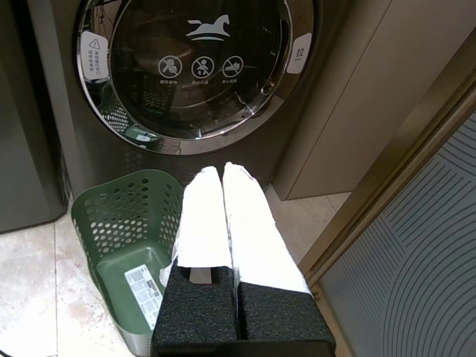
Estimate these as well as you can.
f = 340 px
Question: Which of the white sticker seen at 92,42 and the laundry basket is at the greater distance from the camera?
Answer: laundry basket

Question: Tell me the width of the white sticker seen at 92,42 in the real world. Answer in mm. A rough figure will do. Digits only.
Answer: 51

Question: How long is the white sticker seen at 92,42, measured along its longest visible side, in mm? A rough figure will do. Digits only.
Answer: 91

